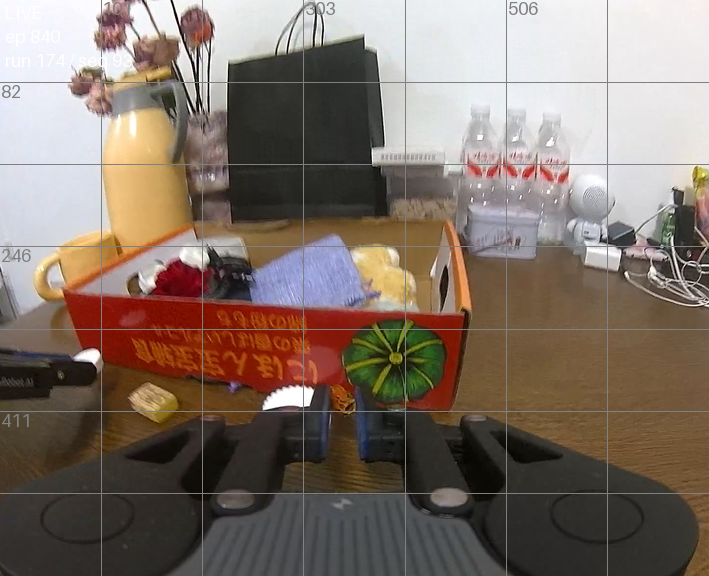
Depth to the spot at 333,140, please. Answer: around 51.2 cm
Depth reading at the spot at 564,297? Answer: around 35.9 cm
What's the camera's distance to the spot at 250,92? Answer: around 51.8 cm
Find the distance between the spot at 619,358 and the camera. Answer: around 24.4 cm
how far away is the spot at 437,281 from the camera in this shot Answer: around 34.7 cm
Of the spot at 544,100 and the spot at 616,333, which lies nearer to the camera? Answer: the spot at 616,333
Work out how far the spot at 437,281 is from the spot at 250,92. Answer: around 43.7 cm
